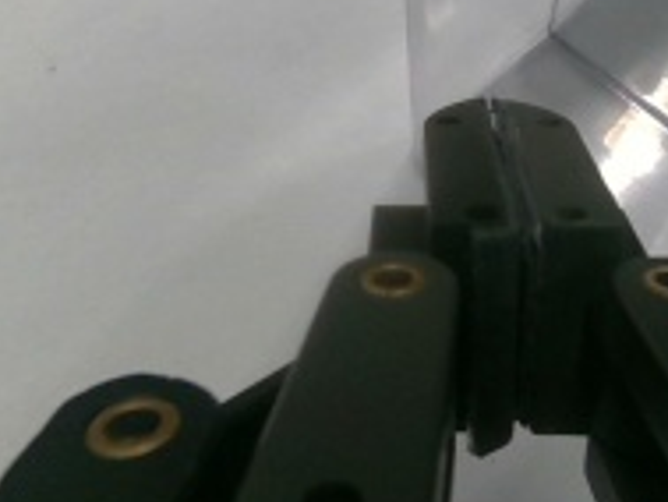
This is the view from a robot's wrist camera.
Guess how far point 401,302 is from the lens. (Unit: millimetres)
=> about 79 millimetres
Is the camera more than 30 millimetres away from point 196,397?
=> yes
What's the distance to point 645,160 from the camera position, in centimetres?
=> about 13.9 centimetres
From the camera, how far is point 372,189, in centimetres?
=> about 14.6 centimetres
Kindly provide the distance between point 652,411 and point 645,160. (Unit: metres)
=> about 0.083 metres
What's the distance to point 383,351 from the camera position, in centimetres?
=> about 7.1 centimetres
